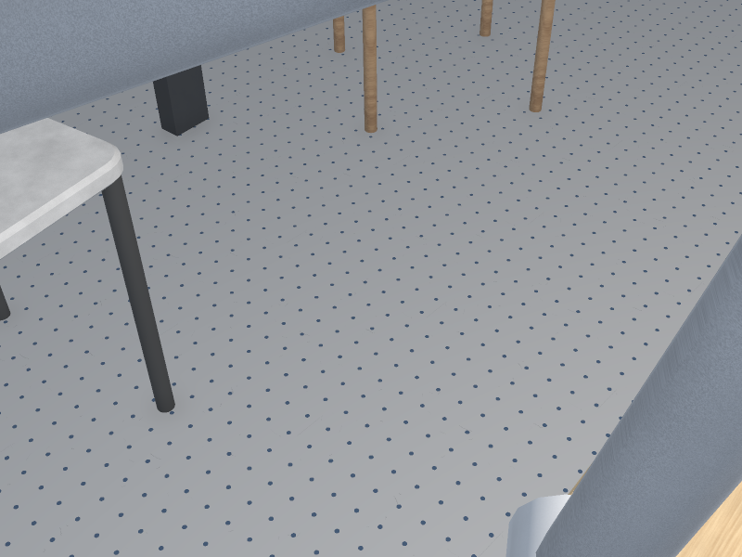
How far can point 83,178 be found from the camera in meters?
1.062

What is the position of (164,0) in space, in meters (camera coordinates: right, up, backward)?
(-0.048, 0.065, -0.210)

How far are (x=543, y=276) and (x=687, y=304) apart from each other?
25.0 centimetres

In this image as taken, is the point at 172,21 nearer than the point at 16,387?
Yes

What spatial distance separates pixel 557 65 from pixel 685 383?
2.030 meters

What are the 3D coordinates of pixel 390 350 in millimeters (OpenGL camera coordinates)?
(31, -118, -1485)

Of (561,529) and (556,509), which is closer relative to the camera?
(561,529)

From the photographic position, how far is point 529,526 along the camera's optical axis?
1.287ft

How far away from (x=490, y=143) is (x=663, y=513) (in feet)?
5.530

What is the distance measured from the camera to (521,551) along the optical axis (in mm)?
386

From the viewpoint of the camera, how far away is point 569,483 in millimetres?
1284

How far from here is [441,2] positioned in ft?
8.116

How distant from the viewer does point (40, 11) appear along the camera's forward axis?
22.0 centimetres

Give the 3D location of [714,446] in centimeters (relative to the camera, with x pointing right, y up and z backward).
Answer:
(10.7, -5.2, -28.1)

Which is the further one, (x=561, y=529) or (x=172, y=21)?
(x=561, y=529)

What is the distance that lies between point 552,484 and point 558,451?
60mm

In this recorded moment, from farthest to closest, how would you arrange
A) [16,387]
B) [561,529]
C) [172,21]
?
[16,387] > [561,529] > [172,21]

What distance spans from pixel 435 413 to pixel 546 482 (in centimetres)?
19.8

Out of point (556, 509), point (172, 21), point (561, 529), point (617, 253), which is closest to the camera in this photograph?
point (172, 21)

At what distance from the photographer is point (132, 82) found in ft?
0.771

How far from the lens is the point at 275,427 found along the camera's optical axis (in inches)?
53.79

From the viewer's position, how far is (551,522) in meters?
0.386

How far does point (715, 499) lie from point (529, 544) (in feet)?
0.341
